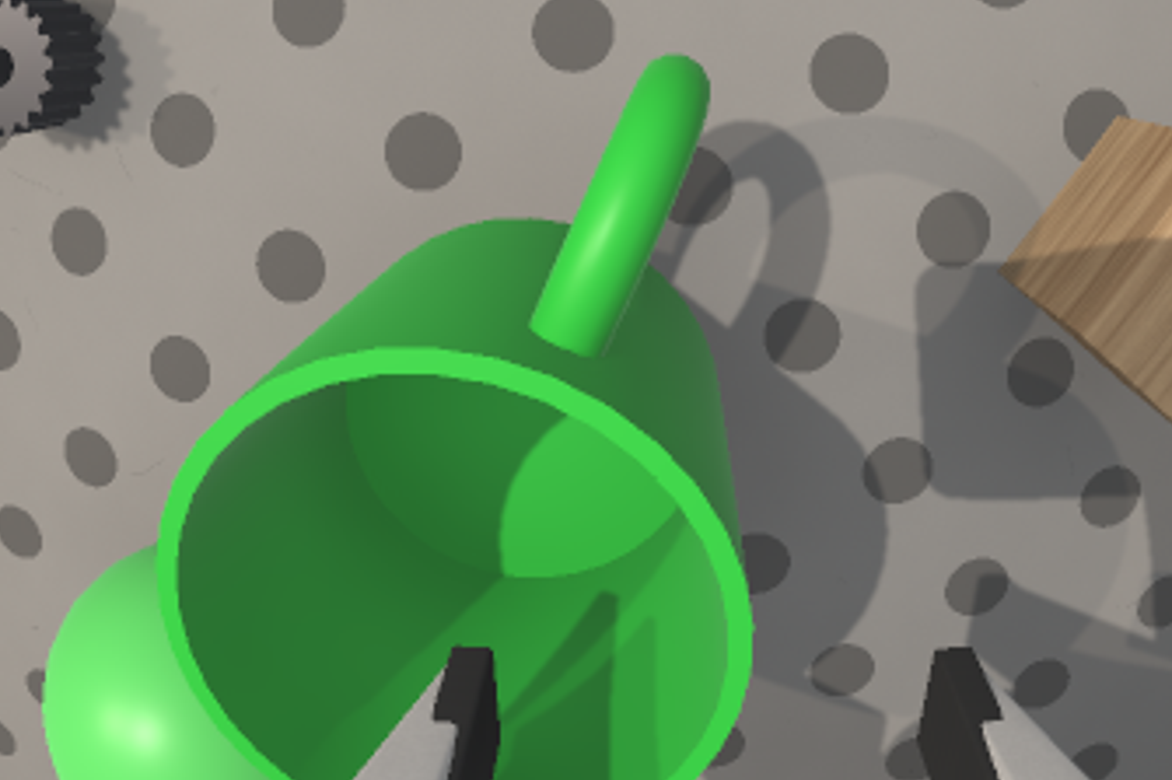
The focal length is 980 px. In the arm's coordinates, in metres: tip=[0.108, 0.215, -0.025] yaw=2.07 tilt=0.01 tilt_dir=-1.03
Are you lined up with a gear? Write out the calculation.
Gear: at (43, 64)
Spot straight below the gripper: (702, 519)
Error right in the image ≈ -0.123 m
Error up in the image ≈ 0.098 m
Image right, in the arm's axes = (cos(yaw), sin(yaw)) = (cos(2.07), sin(2.07)) = (-0.479, 0.878)
Image up, in the arm's axes = (-sin(yaw), cos(yaw)) = (-0.878, -0.479)
Move = error right · image right + error up · image up = -0.123 · (-0.479, 0.878) + 0.098 · (-0.878, -0.479) = (-0.027, -0.155) m
Target = tip + move = (0.108, 0.215) + (-0.027, -0.155) = (0.081, 0.060) m
Length of the move = √((-0.027)² + (-0.155)²) = 0.157 m
Lined up (within 0.02 m)? 0.157 ≥ 0.02, so no
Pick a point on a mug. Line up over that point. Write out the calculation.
Mug: at (484, 512)
Spot straight below the gripper: (702, 519)
Error right in the image ≈ -0.044 m
Error up in the image ≈ 0.003 m
Image right, in the arm's axes = (cos(yaw), sin(yaw)) = (cos(2.07), sin(2.07)) = (-0.479, 0.878)
Image up, in the arm's axes = (-sin(yaw), cos(yaw)) = (-0.878, -0.479)
Move = error right · image right + error up · image up = -0.044 · (-0.479, 0.878) + 0.003 · (-0.878, -0.479) = (0.018, -0.040) m
Target = tip + move = (0.108, 0.215) + (0.018, -0.040) = (0.126, 0.175) m
Length of the move = √(0.018² + (-0.040)²) = 0.044 m
Lined up before the move (within 0.02 m)? 0.044 ≥ 0.02, so no
